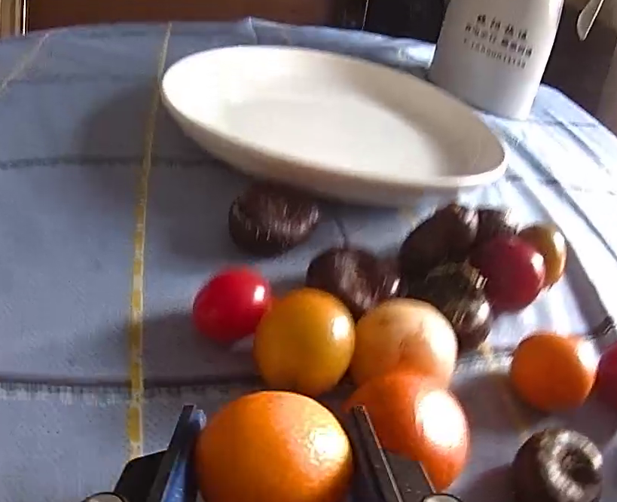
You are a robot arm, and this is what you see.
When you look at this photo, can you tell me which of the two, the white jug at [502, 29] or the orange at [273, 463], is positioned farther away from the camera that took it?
The white jug.

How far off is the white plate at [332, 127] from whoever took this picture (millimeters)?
358 mm.

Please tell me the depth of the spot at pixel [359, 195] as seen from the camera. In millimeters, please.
247 mm.

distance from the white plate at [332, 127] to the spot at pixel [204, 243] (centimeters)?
17.6 cm.

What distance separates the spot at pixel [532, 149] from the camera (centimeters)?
44.9 cm.

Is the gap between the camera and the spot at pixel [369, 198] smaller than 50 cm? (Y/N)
Y.

